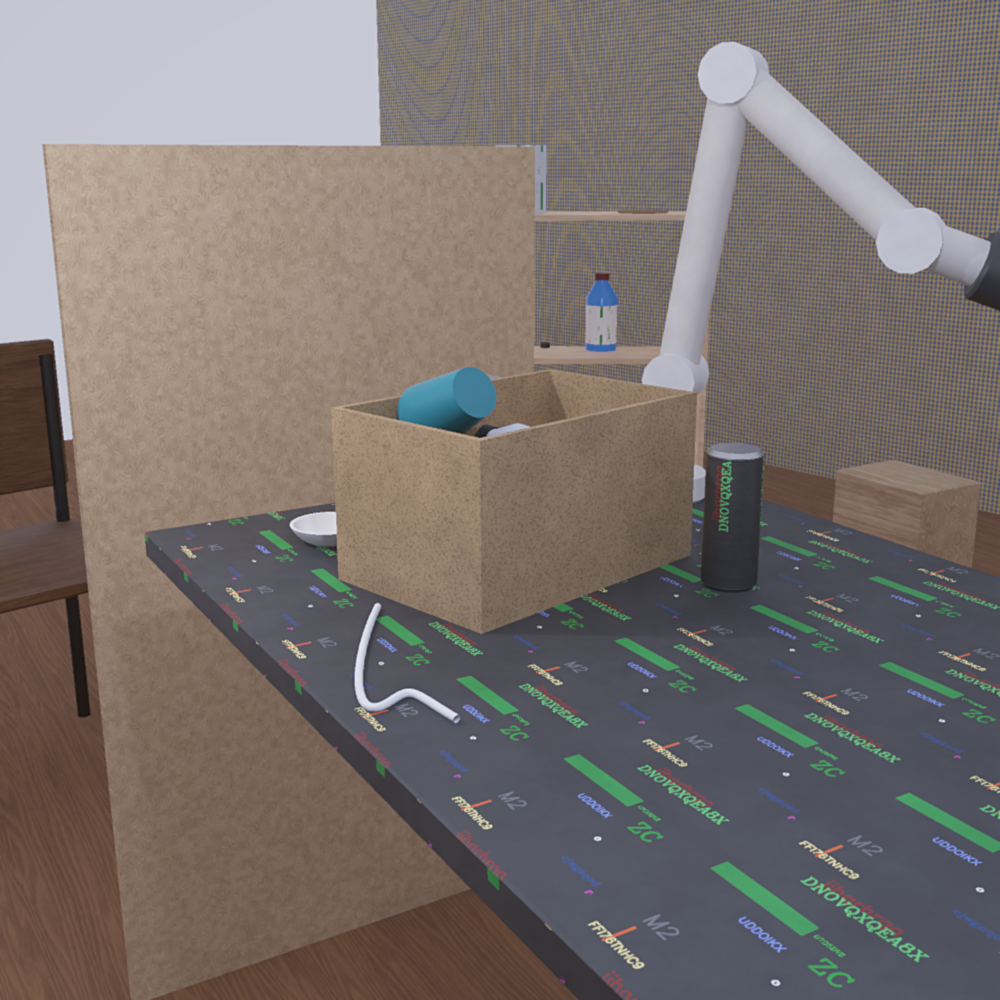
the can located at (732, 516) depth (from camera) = 3.6ft.
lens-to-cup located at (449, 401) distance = 3.6ft.
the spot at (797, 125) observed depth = 4.1ft.
